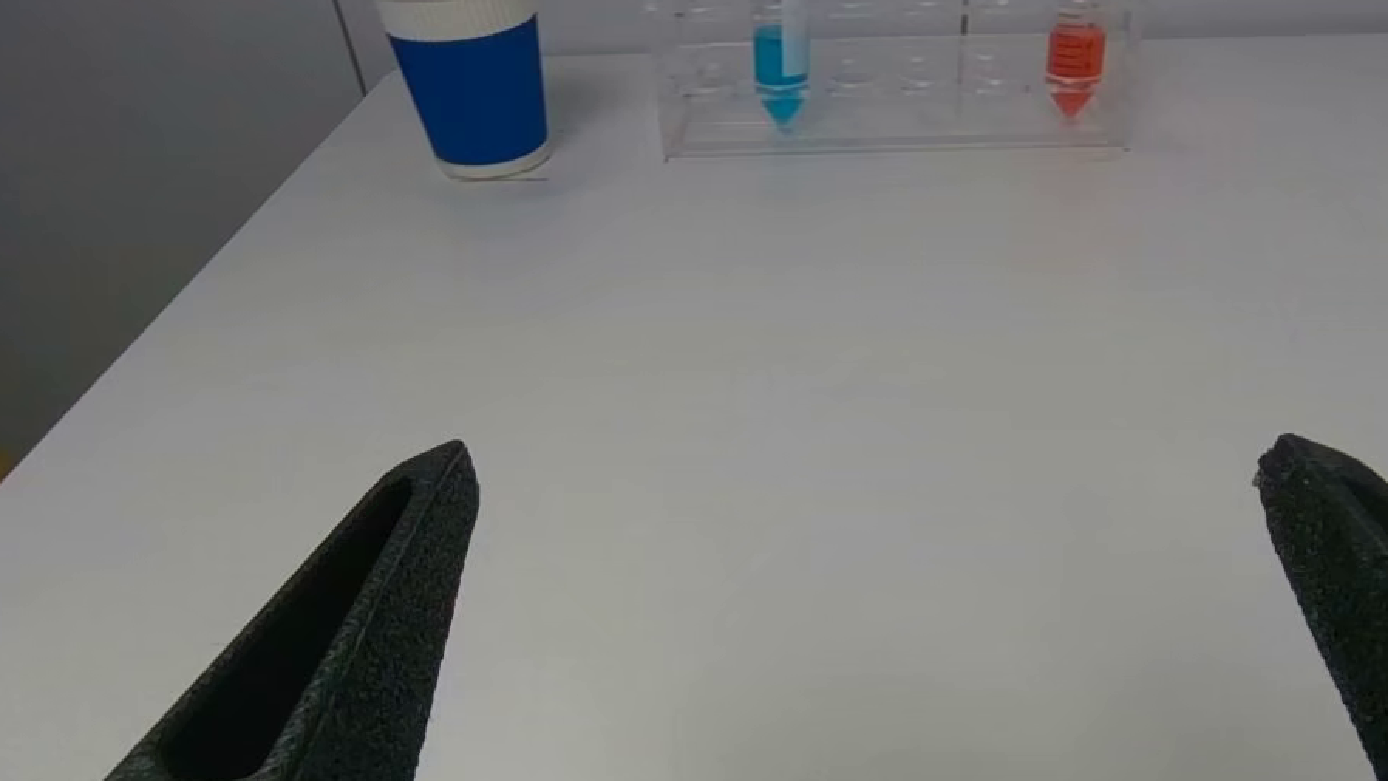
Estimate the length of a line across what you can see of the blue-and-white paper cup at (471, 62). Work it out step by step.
Physical size ≈ 6.4 cm
Edges: (401, 68), (540, 58)
Size in pixels = √((540 − 401)² + (68 − 58)²) = 139 px
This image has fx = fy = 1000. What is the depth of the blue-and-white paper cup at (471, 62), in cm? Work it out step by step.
Depth = focal length × physical size ÷ size in pixels = 1000 × 6.4 ÷ 139 = 46.0 cm
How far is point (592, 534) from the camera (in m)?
0.309
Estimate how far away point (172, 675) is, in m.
0.272
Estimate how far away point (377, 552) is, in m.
0.097
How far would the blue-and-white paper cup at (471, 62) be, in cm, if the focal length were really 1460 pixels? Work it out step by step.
Depth = focal length × physical size ÷ size in pixels = 1460 × 6.4 ÷ 139 = 67.2 cm
